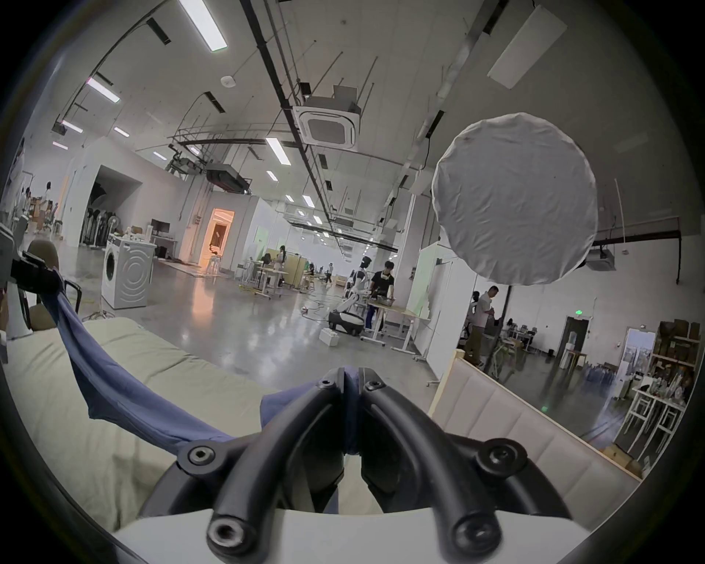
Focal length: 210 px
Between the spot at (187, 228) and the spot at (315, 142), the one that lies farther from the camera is the spot at (187, 228).
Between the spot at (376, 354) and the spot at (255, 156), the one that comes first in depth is the spot at (376, 354).
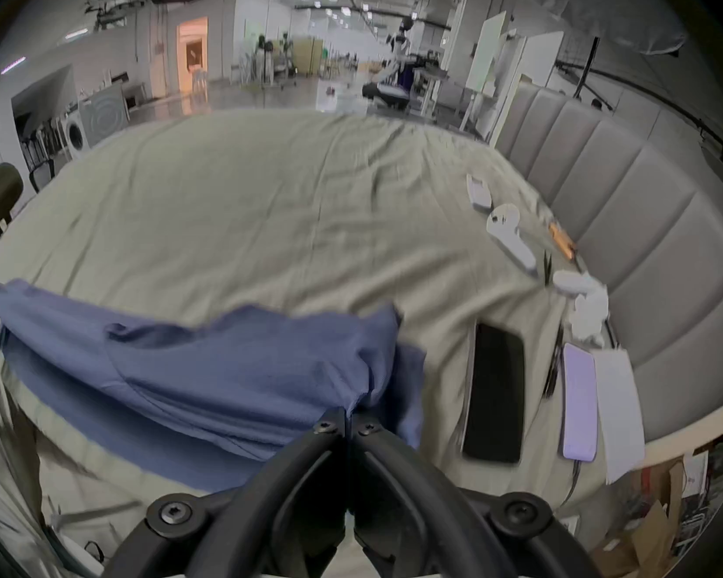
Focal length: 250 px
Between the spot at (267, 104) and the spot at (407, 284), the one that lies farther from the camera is the spot at (267, 104).
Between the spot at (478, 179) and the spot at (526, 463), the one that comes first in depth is the spot at (526, 463).
